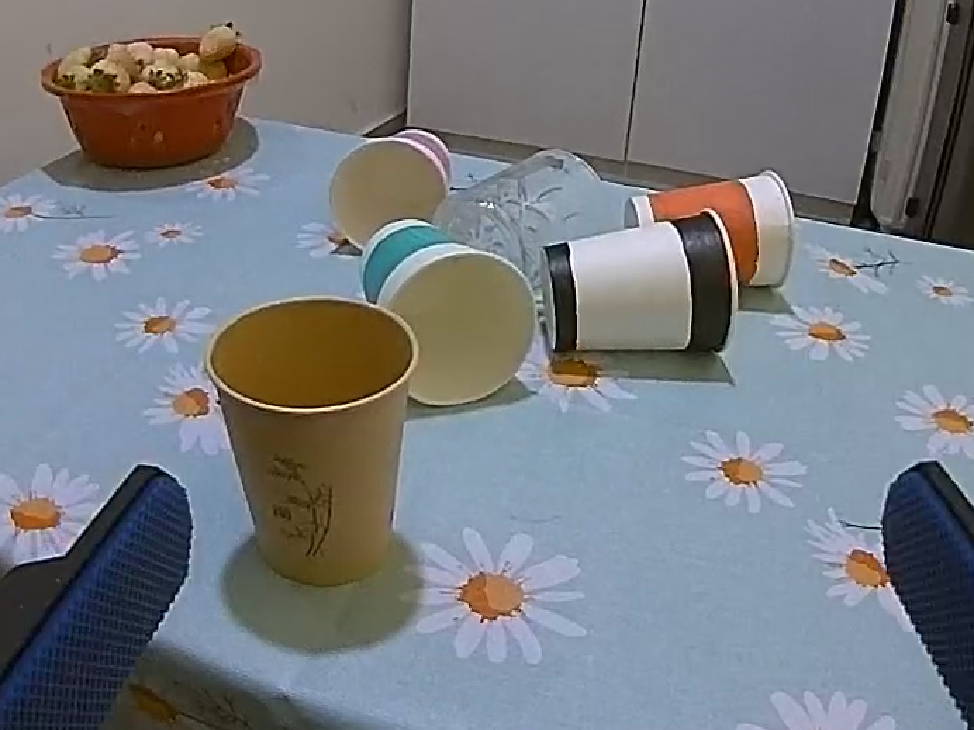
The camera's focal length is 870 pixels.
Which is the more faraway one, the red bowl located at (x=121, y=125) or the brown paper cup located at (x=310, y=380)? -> the red bowl
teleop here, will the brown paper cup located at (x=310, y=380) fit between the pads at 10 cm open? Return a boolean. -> true
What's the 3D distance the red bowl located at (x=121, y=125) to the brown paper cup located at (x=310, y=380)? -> ~15.3 in
